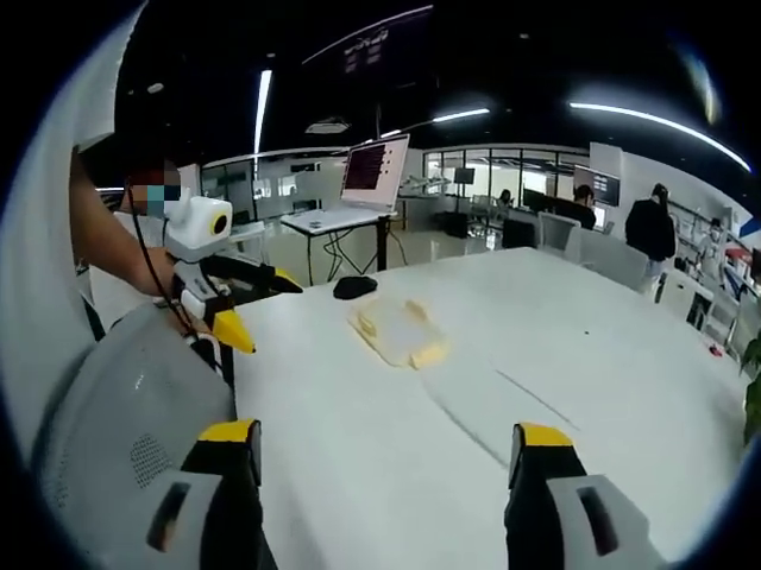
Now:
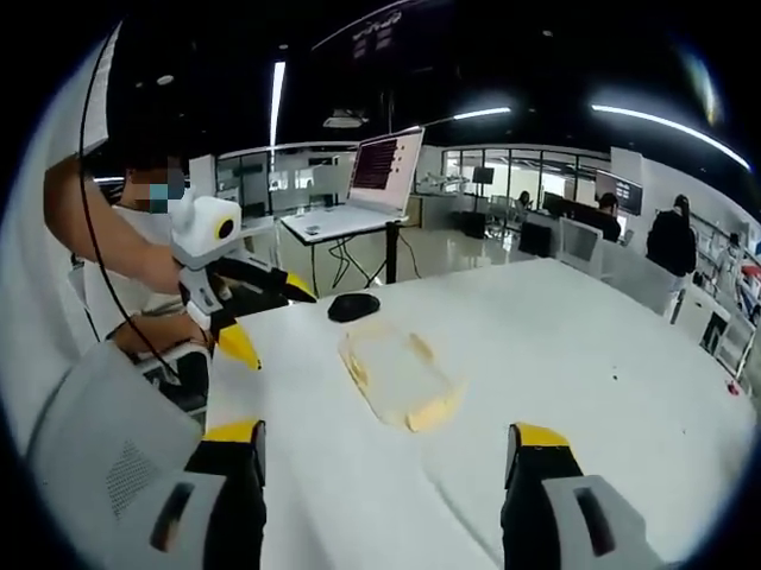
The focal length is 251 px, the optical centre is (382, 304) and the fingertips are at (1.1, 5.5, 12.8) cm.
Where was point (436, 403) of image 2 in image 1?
[435, 348]
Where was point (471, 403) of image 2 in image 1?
[463, 349]
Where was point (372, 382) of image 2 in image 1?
[380, 336]
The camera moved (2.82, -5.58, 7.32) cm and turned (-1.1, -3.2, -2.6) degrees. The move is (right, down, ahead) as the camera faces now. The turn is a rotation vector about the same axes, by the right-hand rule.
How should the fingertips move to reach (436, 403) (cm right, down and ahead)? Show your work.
Same point in image 1: (435, 348)
Lens distortion: too large to triangulate
Depth ≈ 27.5 cm
Right of the camera ≈ 6.5 cm
Down from the camera ≈ 11.8 cm
Offset = (right, down, depth) - fingertips = (6.5, 11.8, 27.5) - (1.1, 5.5, 12.8) = (5.4, 6.3, 14.7) cm
Is that point where the fingertips would close? no
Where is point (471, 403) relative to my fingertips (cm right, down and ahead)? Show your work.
Same point in image 1: (463, 349)
Lens distortion: too large to triangulate
Depth ≈ 28.2 cm
Right of the camera ≈ 11.2 cm
Down from the camera ≈ 12.4 cm
Offset = (right, down, depth) - fingertips = (11.2, 12.4, 28.2) - (1.1, 5.5, 12.8) = (10.1, 6.9, 15.4) cm
Is that point where the fingertips would close? no
